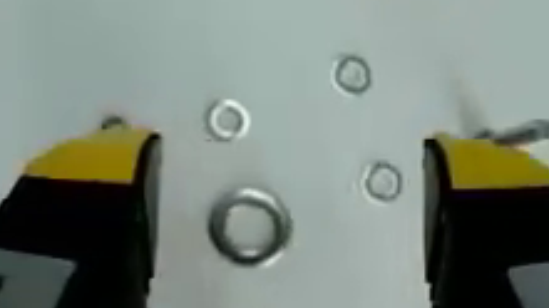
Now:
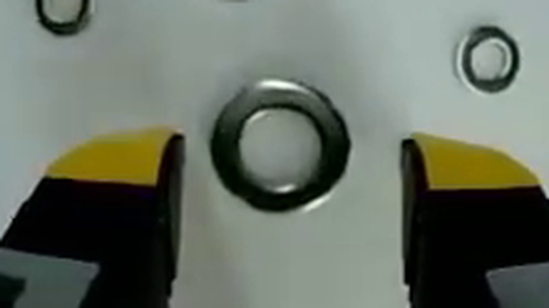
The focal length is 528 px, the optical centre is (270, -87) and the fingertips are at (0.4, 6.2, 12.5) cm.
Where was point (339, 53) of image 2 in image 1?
[288, 175]
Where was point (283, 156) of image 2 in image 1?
[252, 233]
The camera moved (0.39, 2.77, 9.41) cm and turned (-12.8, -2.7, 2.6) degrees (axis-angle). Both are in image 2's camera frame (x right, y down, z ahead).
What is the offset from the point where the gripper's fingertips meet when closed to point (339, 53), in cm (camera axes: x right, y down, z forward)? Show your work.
Same point in image 1: (288, 175)
Lens distortion: too large to triangulate
Depth ≈ 13.5 cm
Right of the camera = (x - centre x) * depth / focal length = (339 - 270) * 13.5 / 528 = 1.8 cm
Down from the camera = (y - centre y) * depth / focal length = (53 - (-87)) * 13.5 / 528 = 3.6 cm
Offset = (right, down, depth) - fingertips = (1.8, 3.6, 13.5) - (0.4, 6.2, 12.5) = (1.4, -2.6, 1.0) cm
Would closing now pinch that exact spot? no
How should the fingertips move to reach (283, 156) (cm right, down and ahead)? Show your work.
Same point in image 1: (252, 233)
Lens distortion: too large to triangulate
Depth ≈ 12.7 cm
Right of the camera ≈ 0.3 cm
Down from the camera ≈ 6.3 cm
Offset = (right, down, depth) - fingertips = (0.3, 6.3, 12.7) - (0.4, 6.2, 12.5) = (-0.1, 0.1, 0.2) cm
Would closing now pinch that exact spot? yes
